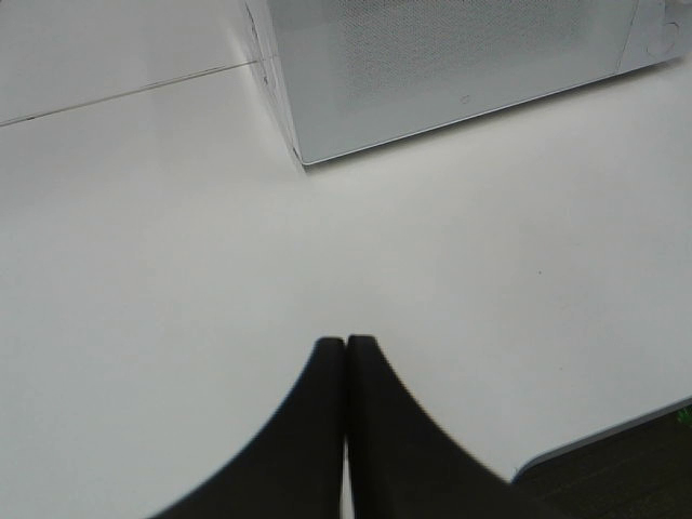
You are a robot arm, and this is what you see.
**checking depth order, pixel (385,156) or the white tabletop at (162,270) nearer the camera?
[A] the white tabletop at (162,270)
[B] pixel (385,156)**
[A]

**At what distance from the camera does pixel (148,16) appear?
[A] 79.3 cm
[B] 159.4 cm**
[A]

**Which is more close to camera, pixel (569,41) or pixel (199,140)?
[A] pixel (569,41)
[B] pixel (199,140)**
[A]

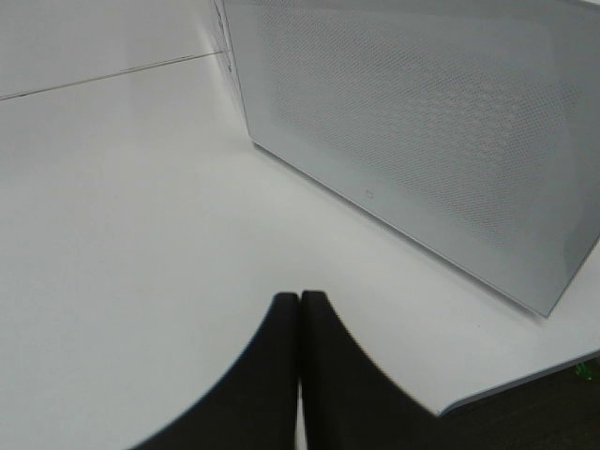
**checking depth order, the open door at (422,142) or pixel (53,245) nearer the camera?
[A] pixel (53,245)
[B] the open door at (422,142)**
[B]

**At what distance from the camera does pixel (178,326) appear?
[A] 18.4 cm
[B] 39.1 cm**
[B]

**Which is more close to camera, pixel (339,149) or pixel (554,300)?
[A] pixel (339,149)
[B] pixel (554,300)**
[B]

